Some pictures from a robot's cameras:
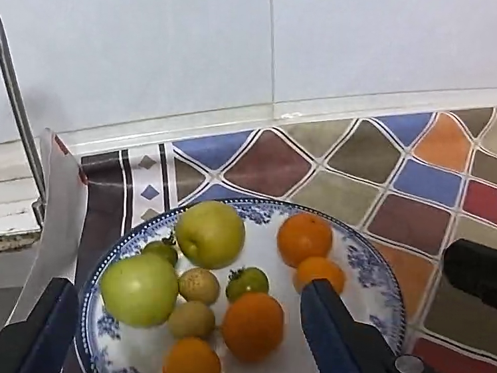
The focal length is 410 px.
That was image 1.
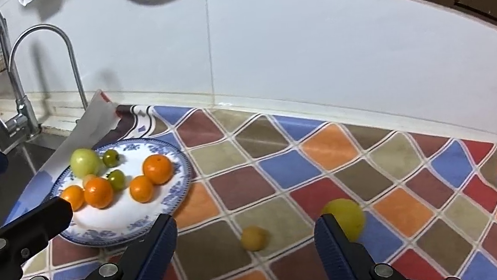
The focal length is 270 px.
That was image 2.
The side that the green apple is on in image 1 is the left.
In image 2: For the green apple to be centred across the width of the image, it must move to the right.
